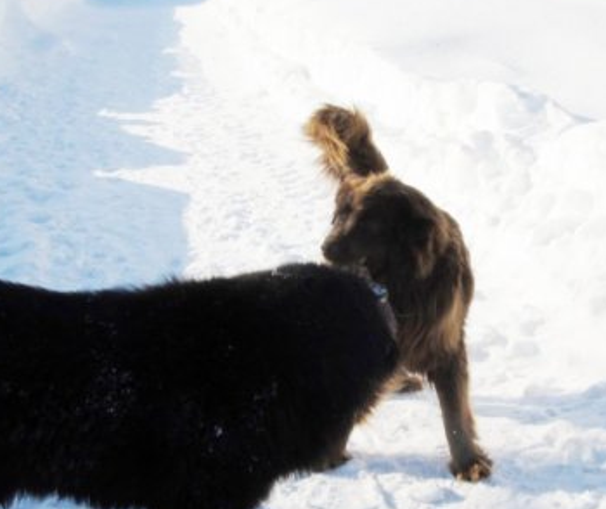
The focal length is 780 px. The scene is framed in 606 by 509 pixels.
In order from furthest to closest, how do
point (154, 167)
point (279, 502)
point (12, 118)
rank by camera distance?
point (12, 118), point (154, 167), point (279, 502)

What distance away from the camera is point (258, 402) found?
235 centimetres

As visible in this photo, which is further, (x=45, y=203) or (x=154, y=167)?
(x=154, y=167)

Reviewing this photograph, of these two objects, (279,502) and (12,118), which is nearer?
(279,502)

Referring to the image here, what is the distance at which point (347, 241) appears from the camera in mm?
3054

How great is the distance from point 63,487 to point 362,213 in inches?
59.8

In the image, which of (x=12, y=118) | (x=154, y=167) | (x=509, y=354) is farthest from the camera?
(x=12, y=118)

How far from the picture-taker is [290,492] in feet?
10.3

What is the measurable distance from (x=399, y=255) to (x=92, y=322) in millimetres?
1330

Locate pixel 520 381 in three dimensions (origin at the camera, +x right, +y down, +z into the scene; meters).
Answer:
(1.09, 0.65, 4.06)

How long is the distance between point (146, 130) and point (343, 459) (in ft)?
20.8

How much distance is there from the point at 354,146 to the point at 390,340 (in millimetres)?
1580

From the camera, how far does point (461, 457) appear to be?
10.8 ft

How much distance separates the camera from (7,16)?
605 inches

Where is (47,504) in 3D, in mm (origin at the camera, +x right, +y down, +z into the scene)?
(-996, 977, 2936)

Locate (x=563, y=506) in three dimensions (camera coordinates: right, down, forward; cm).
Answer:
(99, 97, 307)

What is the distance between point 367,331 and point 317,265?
282mm

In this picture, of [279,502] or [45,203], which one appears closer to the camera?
[279,502]

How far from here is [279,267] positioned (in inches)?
107

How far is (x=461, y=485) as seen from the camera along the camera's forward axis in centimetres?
323

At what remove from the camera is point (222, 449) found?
89.5 inches

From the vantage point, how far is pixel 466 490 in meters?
3.20

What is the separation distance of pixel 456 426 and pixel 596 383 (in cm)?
95
